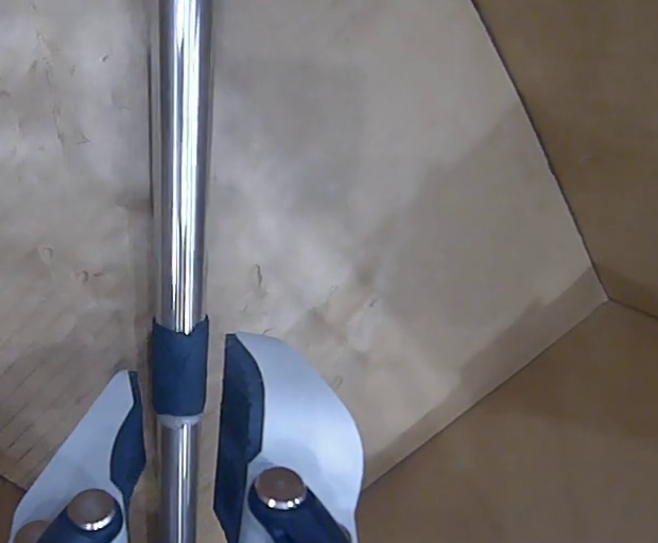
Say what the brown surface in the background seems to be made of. Cardboard
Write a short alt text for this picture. A gripper's two white and dark fingers sit on either side of a shiny rod inside an empty-looking brown box.
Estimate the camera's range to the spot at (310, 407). approx. 10.4cm
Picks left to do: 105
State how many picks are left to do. 105 picks
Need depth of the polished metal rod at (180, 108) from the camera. approx. 13.6cm
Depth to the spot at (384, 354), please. approx. 21.9cm
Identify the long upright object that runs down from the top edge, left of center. It is a shiny metal rod with a dark band around it.
